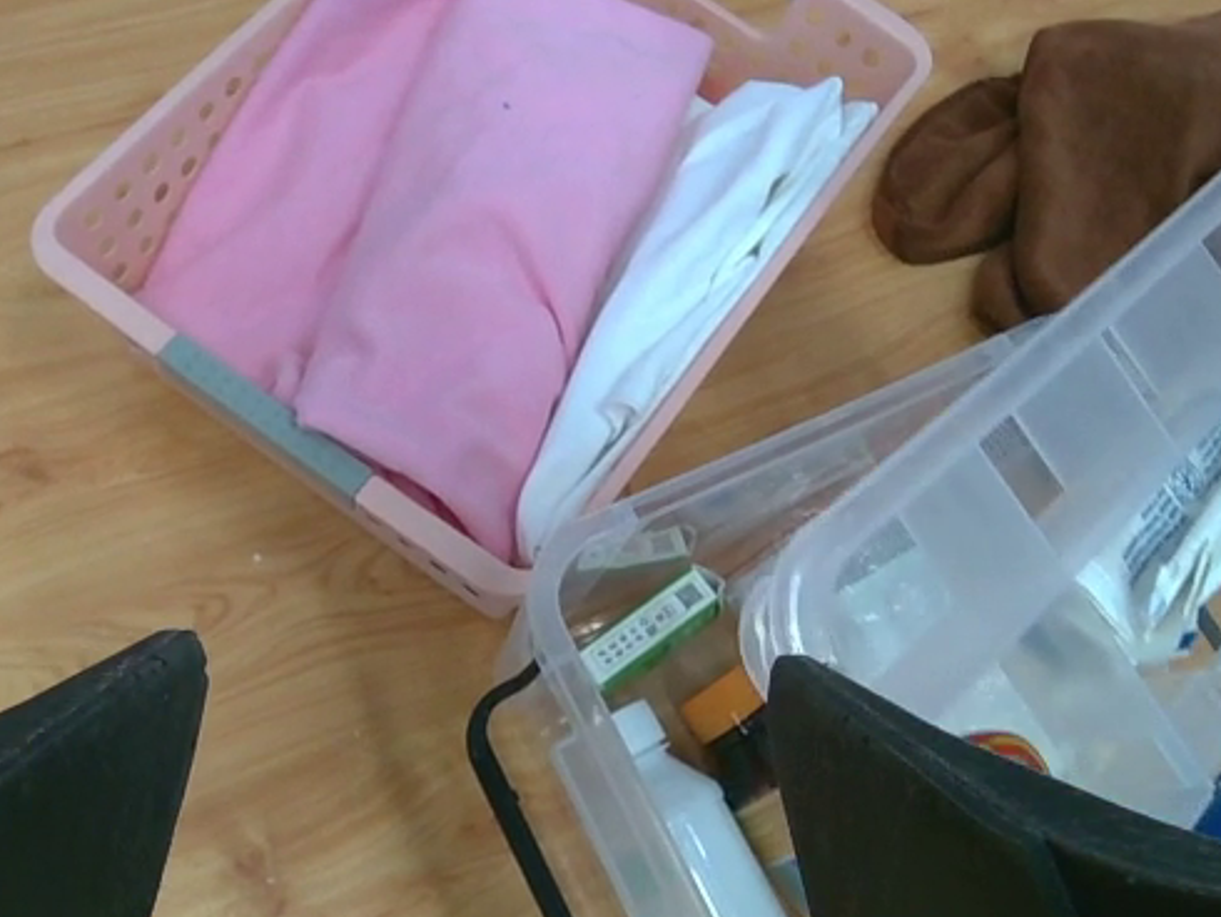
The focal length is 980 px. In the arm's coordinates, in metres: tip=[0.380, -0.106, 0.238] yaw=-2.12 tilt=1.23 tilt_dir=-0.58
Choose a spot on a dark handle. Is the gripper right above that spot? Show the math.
Dark handle: pixel (497, 786)
Going straight down, the gripper lands at: (430, 804)
Error right in the picture ≈ 0.018 m
Error up in the picture ≈ -0.001 m
Picture right, in the arm's axes = (cos(yaw), sin(yaw)) = (cos(-2.12), sin(-2.12)) = (-0.522, -0.853)
Picture up, in the arm's axes = (-sin(yaw), cos(yaw)) = (0.853, -0.522)
Move = error right × picture right + error up × picture up = 0.018 × (-0.522, -0.853) + (-0.001) × (0.853, -0.522) = (-0.010, -0.015) m
Target = tip + move = (0.380, -0.106) + (-0.010, -0.015) = (0.370, -0.121) m
Distance to move = √((-0.010)² + (-0.015)²) = 0.018 m
Lined up (within 0.02 m)? 0.018 < 0.02, so yes
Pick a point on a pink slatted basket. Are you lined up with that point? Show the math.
Pink slatted basket: pixel (98, 235)
Going straight down, the gripper lands at: (430, 804)
Error right in the picture ≈ -0.129 m
Error up in the picture ≈ 0.185 m
Picture right, in the arm's axes = (cos(yaw), sin(yaw)) = (cos(-2.12), sin(-2.12)) = (-0.522, -0.853)
Picture up, in the arm's axes = (-sin(yaw), cos(yaw)) = (0.853, -0.522)
Move = error right × picture right + error up × picture up = -0.129 × (-0.522, -0.853) + 0.185 × (0.853, -0.522) = (0.225, 0.013) m
Target = tip + move = (0.380, -0.106) + (0.225, 0.013) = (0.605, -0.093) m
Distance to move = √(0.225² + 0.013²) = 0.225 m
Lined up (within 0.02 m)? 0.225 ≥ 0.02, so no
